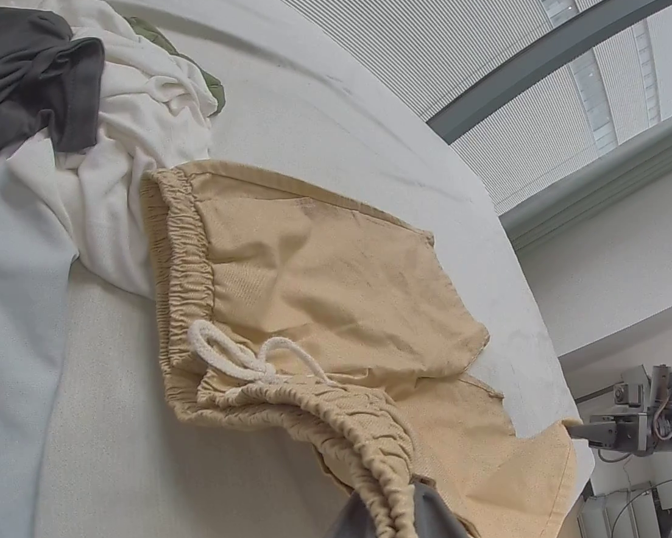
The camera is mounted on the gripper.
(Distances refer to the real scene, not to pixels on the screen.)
The distance of pixel column 650, row 163 from pixel column 477, row 151 is about 1112 millimeters.
Out of pixel column 477, row 151 and pixel column 500, row 69, closest to the camera is pixel column 500, row 69.
Along the camera's viewing axis, pixel column 650, row 163 is 1280 millimeters out.
The estimated depth of pixel column 315, row 478 from the camera is 203 millimeters.
Looking through the camera, pixel column 577, row 181 is about 1449 millimeters away.
From where the picture was taken, pixel column 415, row 295 is about 429 millimeters away.
